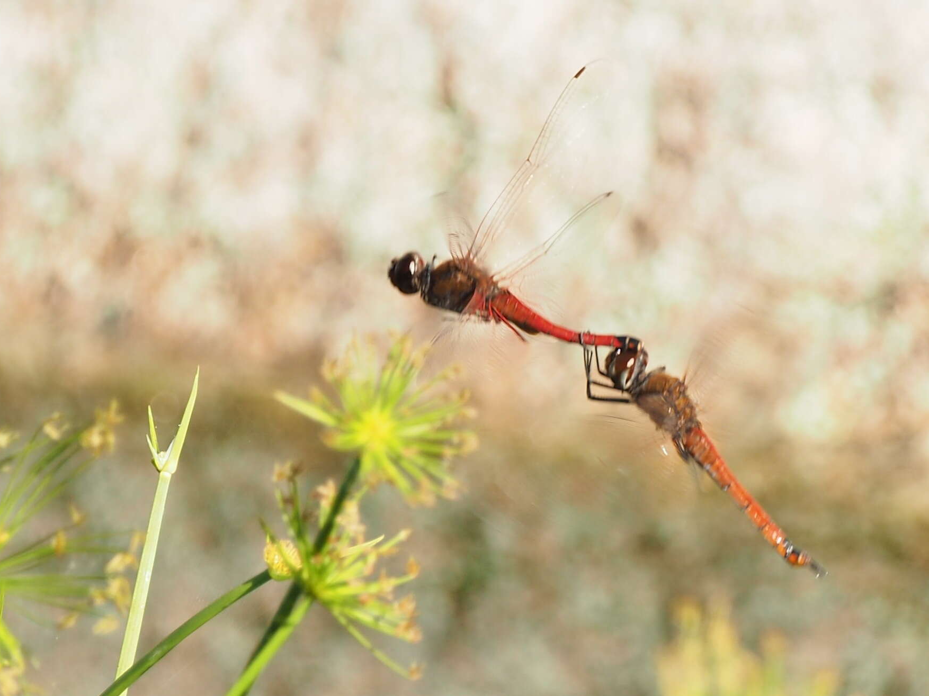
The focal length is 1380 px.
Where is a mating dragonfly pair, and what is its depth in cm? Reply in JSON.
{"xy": [623, 351], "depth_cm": 19.1}
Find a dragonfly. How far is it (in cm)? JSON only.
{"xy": [476, 246], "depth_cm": 19.1}
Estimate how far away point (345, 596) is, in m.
0.128
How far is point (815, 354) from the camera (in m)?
0.198
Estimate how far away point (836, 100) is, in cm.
19.3
